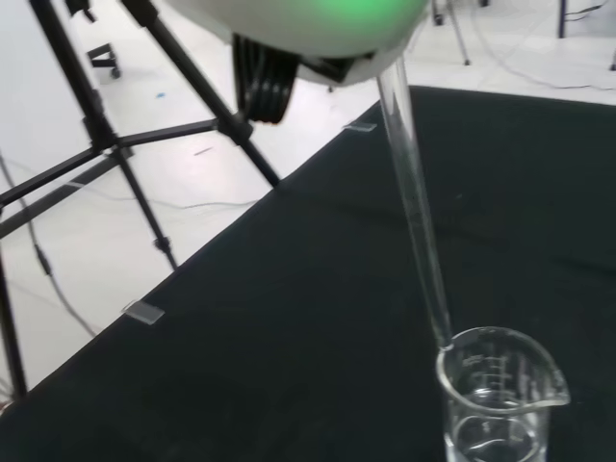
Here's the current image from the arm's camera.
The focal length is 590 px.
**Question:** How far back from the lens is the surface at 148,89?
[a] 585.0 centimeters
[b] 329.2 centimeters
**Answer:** [b]

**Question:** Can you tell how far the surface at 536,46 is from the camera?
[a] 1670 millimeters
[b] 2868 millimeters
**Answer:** [b]

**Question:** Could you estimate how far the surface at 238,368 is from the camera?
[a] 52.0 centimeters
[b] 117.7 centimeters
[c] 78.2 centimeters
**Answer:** [a]

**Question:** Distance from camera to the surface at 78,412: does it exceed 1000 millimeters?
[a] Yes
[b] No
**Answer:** [b]

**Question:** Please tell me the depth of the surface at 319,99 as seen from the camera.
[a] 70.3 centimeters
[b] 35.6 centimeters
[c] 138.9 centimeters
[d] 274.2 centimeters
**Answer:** [d]

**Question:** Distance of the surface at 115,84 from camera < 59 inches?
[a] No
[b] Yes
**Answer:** [a]

